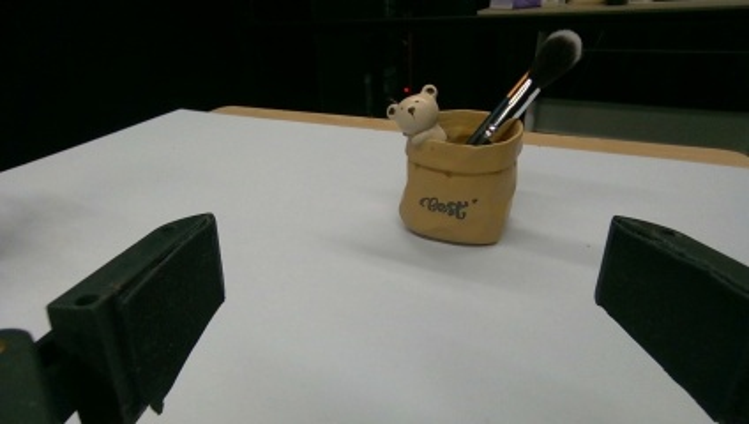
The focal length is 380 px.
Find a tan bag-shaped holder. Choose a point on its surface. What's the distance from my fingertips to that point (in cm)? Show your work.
Where the fingertips would meet: at (403, 241), depth ≈ 11.2 cm
Tan bag-shaped holder: at (456, 202), depth ≈ 25.5 cm
Ahead = object depth − fingertip depth = 25.5 − 11.2 = 14.3 cm
Right of the fingertips ≈ 4.7 cm
Down from the fingertips ≈ -1.5 cm
Straight-line distance = √(ahead² + right² + down²) = √(14.3² + 4.7² + (-1.5)²) = 15.1 cm
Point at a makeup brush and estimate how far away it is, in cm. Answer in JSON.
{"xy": [560, 52], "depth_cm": 23.9}
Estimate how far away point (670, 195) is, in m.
0.31
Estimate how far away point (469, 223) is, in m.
0.26
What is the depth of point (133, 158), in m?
0.48
